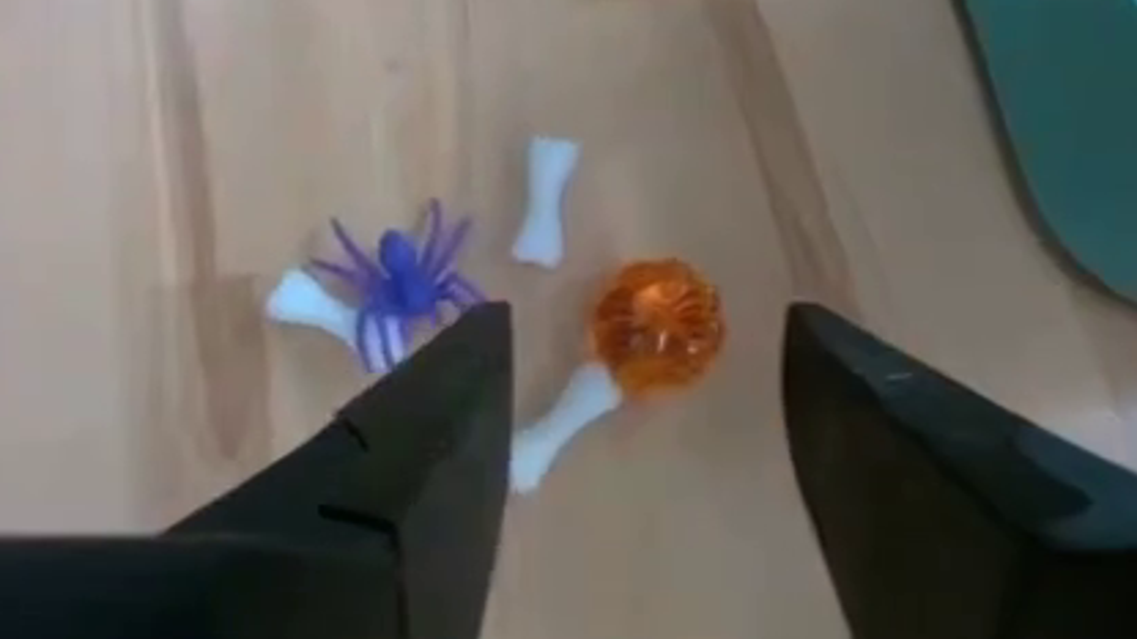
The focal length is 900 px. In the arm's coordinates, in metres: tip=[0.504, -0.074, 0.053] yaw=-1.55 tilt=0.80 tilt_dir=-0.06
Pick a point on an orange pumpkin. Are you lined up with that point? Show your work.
Orange pumpkin: at (658, 324)
Where the gripper would land if lowered straight down: (616, 431)
Offset right in the image ≈ 0.006 m
Offset up in the image ≈ 0.017 m
Image right, in the arm's axes = (cos(yaw), sin(yaw)) = (cos(-1.55), sin(-1.55)) = (0.021, -1.000)
Image up, in the arm's axes = (-sin(yaw), cos(yaw)) = (1.000, 0.021)
Move = offset right × image right + offset up × image up = 0.006 × (0.021, -1.000) + 0.017 × (1.000, 0.021) = (0.017, -0.006) m
Target = tip + move = (0.504, -0.074) + (0.017, -0.006) = (0.521, -0.080) m
Distance to move = √(0.017² + (-0.006)²) = 0.018 m
Lined up (within 0.02 m)? 0.018 < 0.02, so yes
